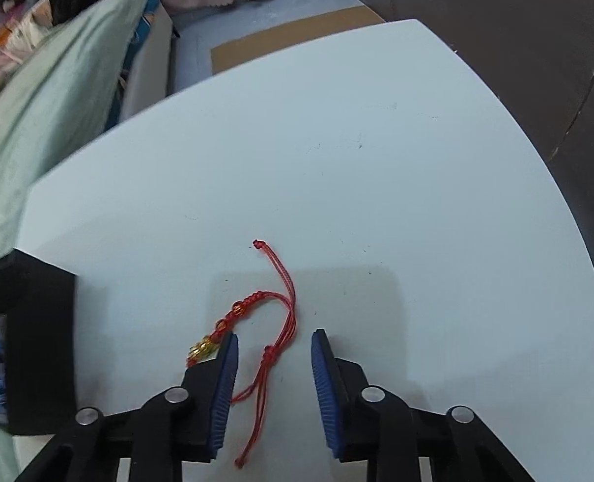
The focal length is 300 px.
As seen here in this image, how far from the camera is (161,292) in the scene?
0.509 feet

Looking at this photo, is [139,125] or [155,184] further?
[139,125]

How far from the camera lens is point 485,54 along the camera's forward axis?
1.597 ft

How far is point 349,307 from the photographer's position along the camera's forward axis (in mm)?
130

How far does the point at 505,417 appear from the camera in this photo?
0.092 metres

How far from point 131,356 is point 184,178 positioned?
4.52 inches

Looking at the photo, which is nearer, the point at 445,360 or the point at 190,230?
the point at 445,360

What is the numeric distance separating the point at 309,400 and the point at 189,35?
160.9cm

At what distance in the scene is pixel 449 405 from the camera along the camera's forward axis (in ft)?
0.337

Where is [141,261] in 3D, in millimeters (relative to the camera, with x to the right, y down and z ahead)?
(-94, 12, 166)

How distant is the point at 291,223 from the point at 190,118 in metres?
0.126

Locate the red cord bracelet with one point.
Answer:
(272,341)

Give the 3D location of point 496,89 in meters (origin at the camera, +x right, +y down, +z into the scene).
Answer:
(0.461, -0.351, 0.513)

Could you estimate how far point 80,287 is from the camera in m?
0.173

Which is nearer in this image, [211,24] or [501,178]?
[501,178]

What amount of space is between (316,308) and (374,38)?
0.688ft

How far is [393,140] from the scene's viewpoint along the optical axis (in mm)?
157

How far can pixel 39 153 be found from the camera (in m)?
0.300
